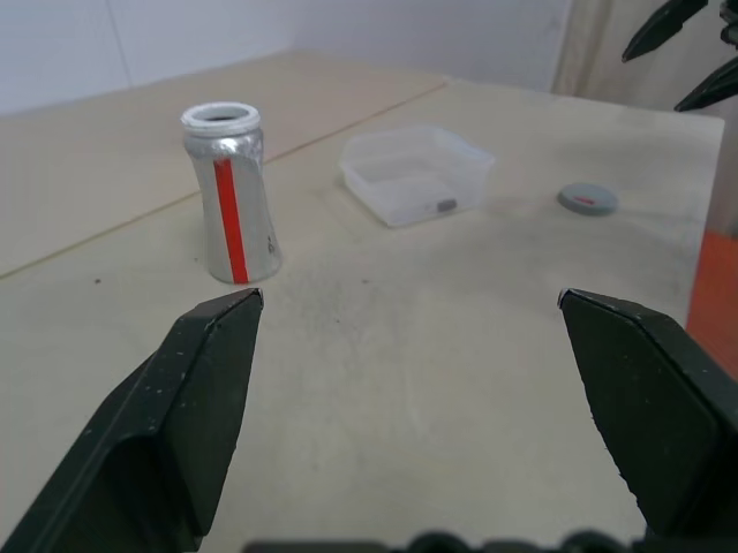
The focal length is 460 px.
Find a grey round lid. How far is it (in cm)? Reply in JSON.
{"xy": [585, 198], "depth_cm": 39.2}
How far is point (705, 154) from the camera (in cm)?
48.7
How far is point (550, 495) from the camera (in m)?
0.188
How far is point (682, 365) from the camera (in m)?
0.066
